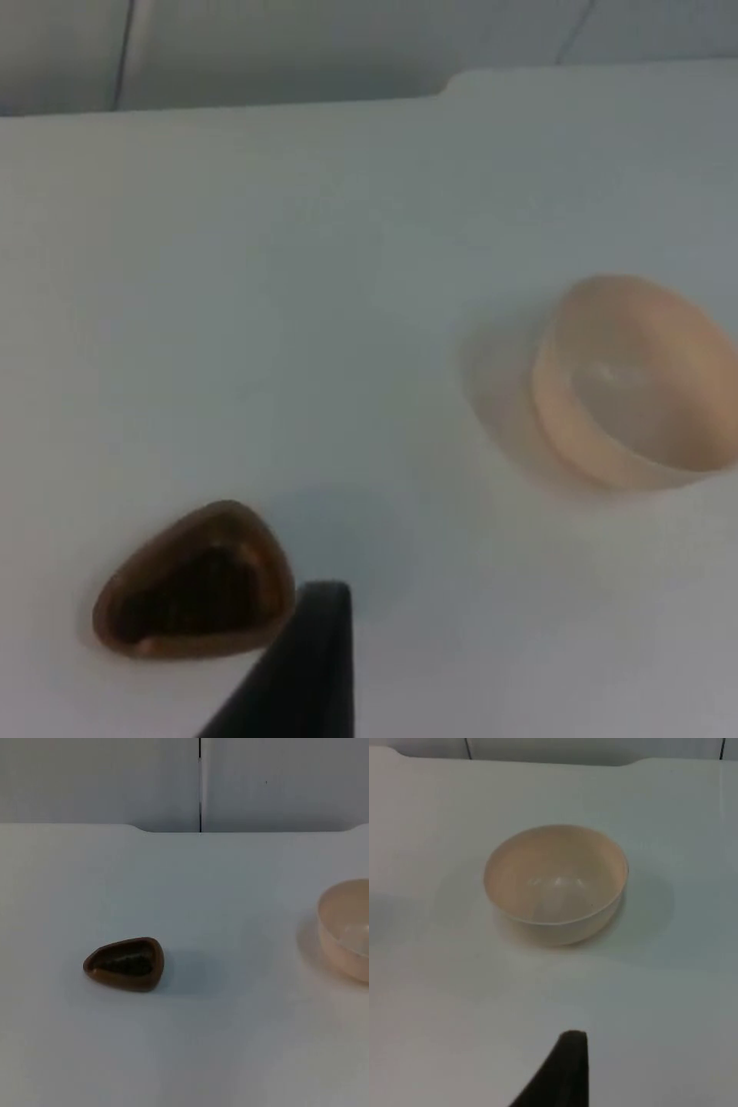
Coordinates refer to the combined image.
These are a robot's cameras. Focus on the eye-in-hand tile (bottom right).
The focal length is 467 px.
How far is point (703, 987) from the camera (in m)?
0.457
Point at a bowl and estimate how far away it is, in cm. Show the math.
Pixel: (555, 881)
Edges: (504, 841), (612, 916)
Size in the image = √((612 − 504)² + (916 − 841)²) = 131 px
Actual size ≈ 13.9 cm
Depth = focal length × actual size ÷ size in the image = 467 × 13.9 ÷ 131 = 49.6 cm
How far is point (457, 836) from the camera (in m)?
0.613
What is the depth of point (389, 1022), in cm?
43.8
